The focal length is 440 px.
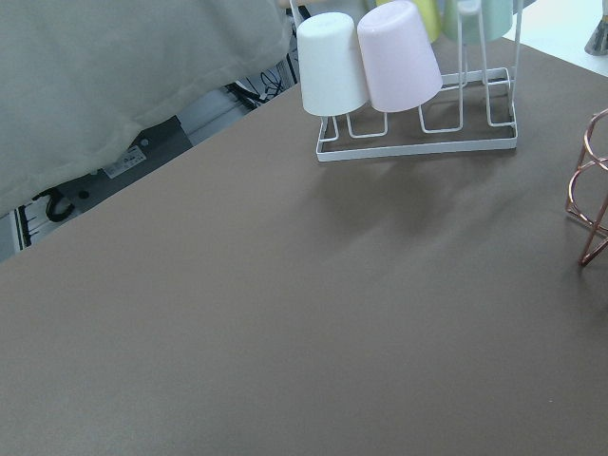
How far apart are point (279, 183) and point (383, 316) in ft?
0.705

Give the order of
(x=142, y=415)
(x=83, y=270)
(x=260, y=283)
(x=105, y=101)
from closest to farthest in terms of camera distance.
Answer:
(x=142, y=415) → (x=260, y=283) → (x=83, y=270) → (x=105, y=101)

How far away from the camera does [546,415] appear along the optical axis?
1.059 feet

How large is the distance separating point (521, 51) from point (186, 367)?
55.2cm

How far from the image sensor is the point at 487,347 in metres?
0.362

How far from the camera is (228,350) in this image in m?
0.419

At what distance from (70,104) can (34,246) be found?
580 millimetres

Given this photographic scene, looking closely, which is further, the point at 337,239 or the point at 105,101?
the point at 105,101

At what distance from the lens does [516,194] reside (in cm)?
44.3

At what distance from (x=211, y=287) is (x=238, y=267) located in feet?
0.116

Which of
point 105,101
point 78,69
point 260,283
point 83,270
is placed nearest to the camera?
point 260,283

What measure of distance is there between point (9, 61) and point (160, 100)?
32.7 centimetres

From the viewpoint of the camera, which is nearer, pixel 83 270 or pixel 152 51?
pixel 83 270

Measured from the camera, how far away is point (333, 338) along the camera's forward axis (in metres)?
0.400

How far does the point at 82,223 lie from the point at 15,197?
63.5 cm

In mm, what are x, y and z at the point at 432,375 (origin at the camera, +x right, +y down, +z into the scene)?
(104, 118, 359)

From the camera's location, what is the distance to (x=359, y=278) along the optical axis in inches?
16.91

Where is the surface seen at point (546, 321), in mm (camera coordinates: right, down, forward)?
(199, 75, 363)

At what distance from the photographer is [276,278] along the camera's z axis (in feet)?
1.488

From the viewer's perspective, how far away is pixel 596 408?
1.042 feet

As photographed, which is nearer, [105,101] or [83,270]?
[83,270]

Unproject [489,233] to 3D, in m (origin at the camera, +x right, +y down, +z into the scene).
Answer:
(0.178, 0.003, 0.424)

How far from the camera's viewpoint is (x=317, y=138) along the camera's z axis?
0.565 metres
